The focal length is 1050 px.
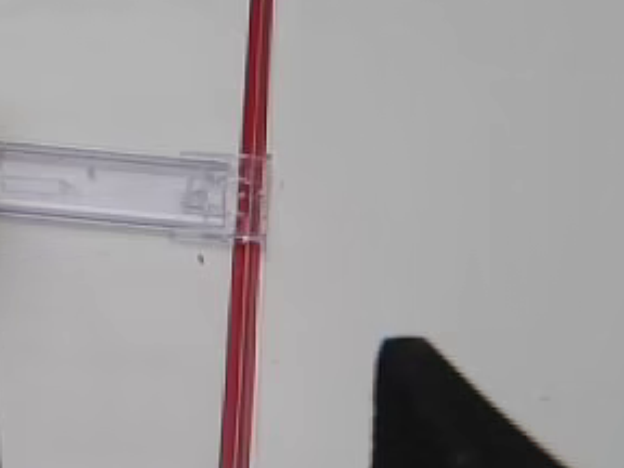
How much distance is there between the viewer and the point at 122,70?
44.2 cm

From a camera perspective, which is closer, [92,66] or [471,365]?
[471,365]

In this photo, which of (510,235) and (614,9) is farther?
(614,9)

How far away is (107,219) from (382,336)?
111mm

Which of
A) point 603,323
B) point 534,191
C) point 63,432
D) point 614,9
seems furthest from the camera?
point 614,9

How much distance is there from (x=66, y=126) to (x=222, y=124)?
6.4 centimetres

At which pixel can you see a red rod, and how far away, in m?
(252,193), 0.417 m

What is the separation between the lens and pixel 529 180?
0.440m

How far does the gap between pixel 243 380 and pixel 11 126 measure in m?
0.142

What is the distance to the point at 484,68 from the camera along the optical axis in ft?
1.544

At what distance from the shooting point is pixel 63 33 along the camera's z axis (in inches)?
17.68

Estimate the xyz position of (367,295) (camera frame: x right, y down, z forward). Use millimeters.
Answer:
(20, 22, 401)

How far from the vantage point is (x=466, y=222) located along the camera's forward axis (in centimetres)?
42.5

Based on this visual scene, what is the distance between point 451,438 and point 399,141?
0.351 m

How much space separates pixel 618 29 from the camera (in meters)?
0.493

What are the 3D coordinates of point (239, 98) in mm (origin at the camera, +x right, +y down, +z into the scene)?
(-30, -57, 442)

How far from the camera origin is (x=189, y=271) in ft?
1.296

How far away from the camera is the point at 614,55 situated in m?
0.485
